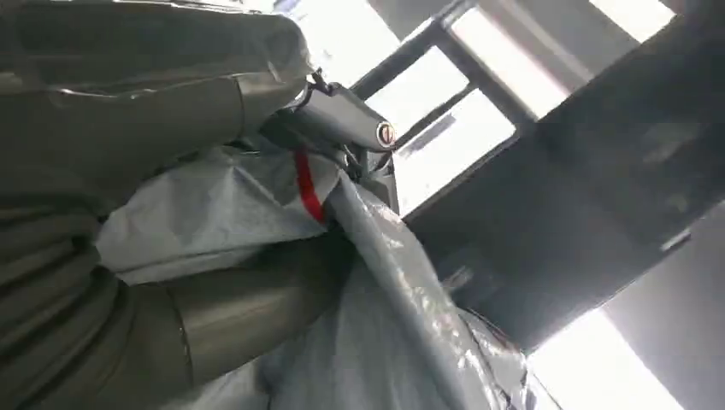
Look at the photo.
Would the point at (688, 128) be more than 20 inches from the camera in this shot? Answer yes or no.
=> no
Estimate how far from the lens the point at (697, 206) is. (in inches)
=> 11.8 inches
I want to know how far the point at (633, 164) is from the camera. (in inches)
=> 12.2 inches
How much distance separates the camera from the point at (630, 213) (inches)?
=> 12.1 inches
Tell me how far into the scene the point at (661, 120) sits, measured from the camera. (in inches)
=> 12.1 inches
